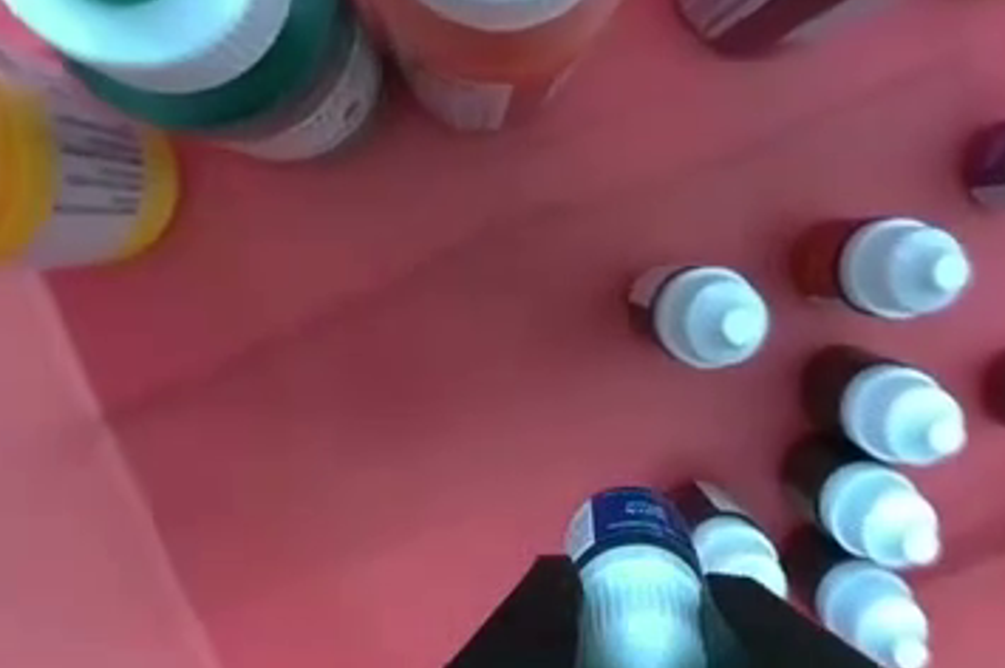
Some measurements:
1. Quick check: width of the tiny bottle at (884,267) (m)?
0.017 m
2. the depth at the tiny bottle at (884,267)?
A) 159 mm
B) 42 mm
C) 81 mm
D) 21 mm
A
